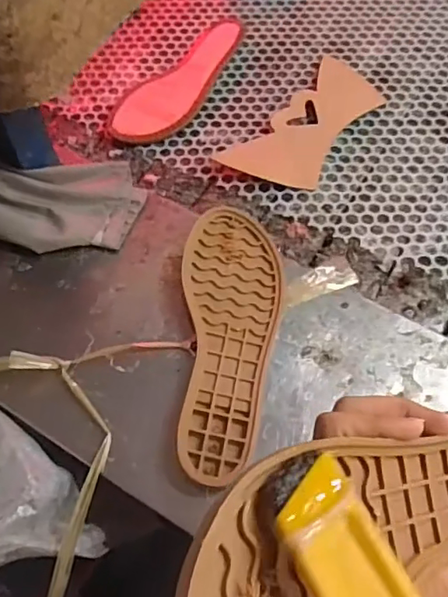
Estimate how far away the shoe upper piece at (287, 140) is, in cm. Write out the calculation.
Edges: (253, 176), (364, 78)
True span ≈ 15.7 cm
Apparent span = sqrt((364 - 253)^2 + (176 - 78)^2) = 148 px
Focal length ≈ 550 px
Depth = focal length * true span / apparent span = 550 * 15.7 / 148 = 58.3 cm
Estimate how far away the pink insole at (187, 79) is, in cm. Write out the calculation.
Edges: (109, 134), (242, 26)
True span ≈ 19.2 cm
Apparent span = sqrt((242 - 109)^2 + (134 - 26)^2) = 171 px
Depth = focal length * true span / apparent span = 550 * 19.2 / 171 = 61.8 cm
